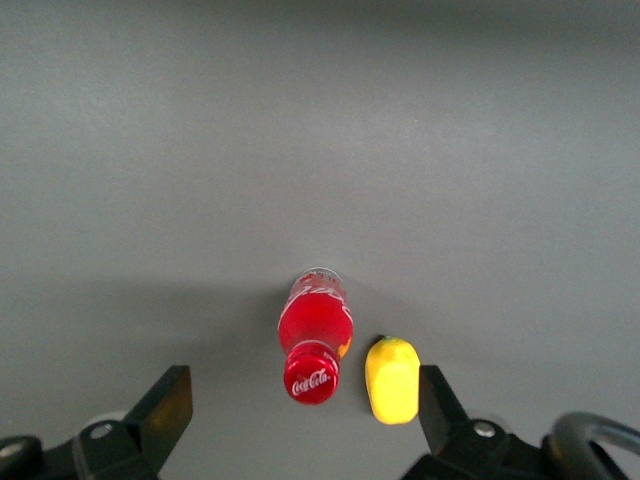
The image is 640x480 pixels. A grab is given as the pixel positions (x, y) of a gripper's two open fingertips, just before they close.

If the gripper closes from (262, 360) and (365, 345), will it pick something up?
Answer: Yes

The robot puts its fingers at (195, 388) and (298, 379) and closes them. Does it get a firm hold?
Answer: No

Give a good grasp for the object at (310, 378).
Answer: [[270, 342], [358, 345]]

